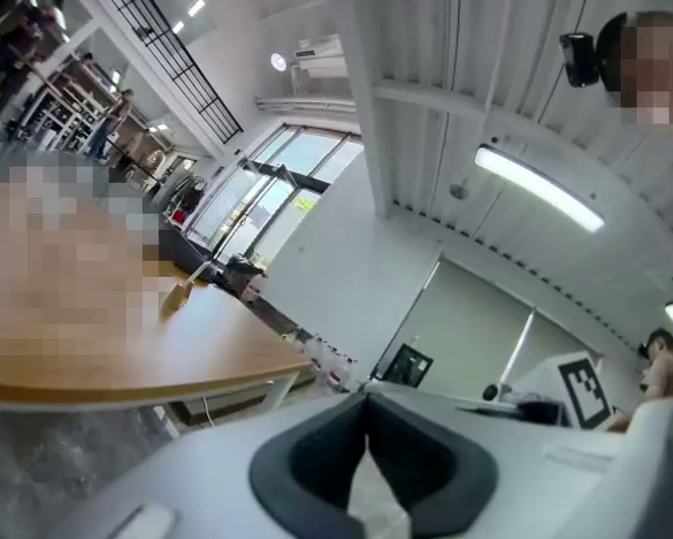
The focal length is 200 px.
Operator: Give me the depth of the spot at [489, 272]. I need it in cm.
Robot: approx. 254.3cm
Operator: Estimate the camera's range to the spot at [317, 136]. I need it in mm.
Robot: approx. 5072mm
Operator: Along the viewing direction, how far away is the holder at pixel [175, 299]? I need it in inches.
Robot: approx. 18.5in
